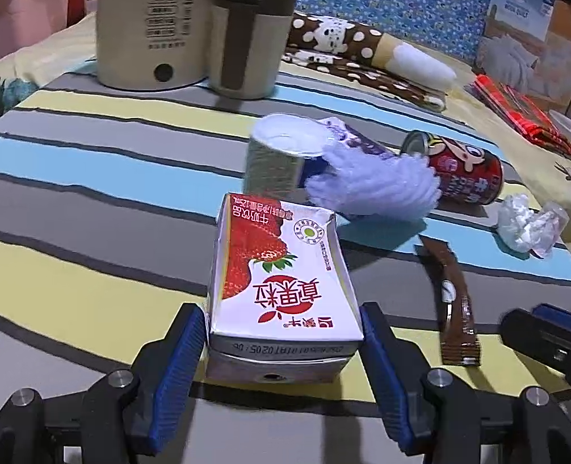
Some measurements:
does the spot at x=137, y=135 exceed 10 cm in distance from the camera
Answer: Yes.
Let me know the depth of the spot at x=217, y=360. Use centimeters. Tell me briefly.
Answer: In this image, the depth of the spot at x=217, y=360 is roughly 11 cm.
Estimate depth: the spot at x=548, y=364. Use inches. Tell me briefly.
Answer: The z-distance from the camera to the spot at x=548, y=364 is 4 in.
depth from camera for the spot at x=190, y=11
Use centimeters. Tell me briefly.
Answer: In this image, the depth of the spot at x=190, y=11 is roughly 28 cm.
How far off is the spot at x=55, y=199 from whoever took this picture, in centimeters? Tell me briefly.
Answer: The spot at x=55, y=199 appears at a camera distance of 19 cm.
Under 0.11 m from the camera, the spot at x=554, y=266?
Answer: No.
